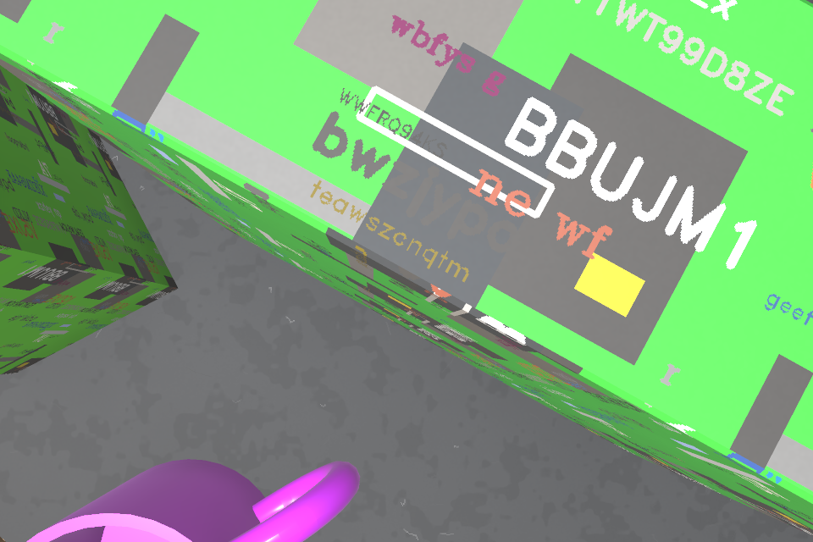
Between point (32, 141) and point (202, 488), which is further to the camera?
point (202, 488)

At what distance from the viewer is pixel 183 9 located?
11.5cm

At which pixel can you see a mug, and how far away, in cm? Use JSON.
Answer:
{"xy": [208, 506], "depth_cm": 27.8}

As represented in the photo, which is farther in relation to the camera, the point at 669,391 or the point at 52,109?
the point at 52,109

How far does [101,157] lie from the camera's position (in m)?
0.330

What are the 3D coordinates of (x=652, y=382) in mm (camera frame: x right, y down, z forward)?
(28, 13, 114)

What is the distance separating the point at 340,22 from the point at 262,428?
248mm

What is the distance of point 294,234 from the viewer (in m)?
0.151

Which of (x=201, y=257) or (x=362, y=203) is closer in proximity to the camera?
(x=362, y=203)

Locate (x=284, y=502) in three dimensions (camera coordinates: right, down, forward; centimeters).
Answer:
(-3.9, 7.4, 31.4)

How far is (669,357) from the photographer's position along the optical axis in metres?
0.114

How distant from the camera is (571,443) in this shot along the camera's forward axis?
0.348 meters

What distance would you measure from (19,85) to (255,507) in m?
0.146

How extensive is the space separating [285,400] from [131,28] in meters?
0.242

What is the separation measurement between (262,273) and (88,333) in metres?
0.063

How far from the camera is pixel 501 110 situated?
115mm

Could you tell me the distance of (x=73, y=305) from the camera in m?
0.275

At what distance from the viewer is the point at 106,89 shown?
114 millimetres
